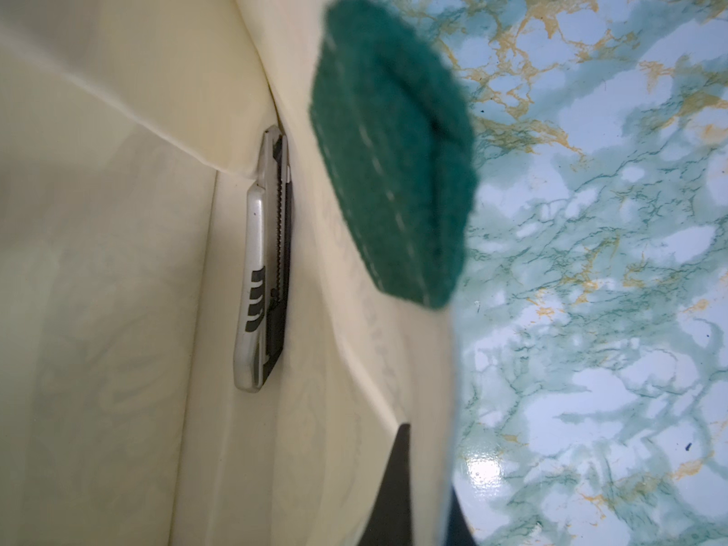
* **the silver cutter located at 264,264 depth (from camera):** 21.4 cm
* **camera depth of pixel 562,125:** 21.3 cm
* **pixel 54,438 depth estimate:** 19.5 cm
* **pixel 540,407 camera depth:** 22.1 cm
